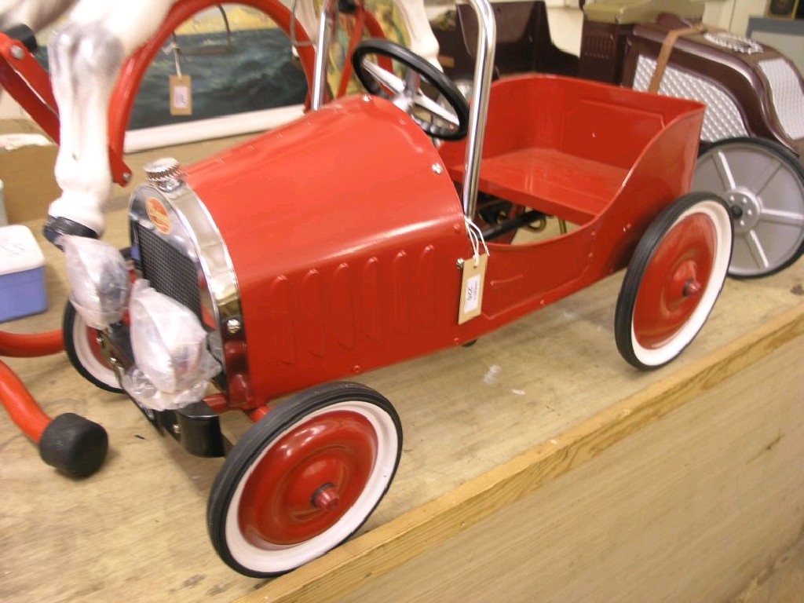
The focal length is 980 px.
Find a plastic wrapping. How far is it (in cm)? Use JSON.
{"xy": [166, 352], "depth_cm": 86.1}
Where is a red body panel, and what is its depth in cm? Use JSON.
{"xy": [403, 225], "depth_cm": 97.8}
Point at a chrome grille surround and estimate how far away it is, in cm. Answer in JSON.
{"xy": [187, 258], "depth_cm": 91.8}
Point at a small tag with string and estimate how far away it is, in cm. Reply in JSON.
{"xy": [473, 275], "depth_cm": 102.8}
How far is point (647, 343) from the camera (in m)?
1.200
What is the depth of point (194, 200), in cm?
92.6
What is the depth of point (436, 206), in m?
0.996
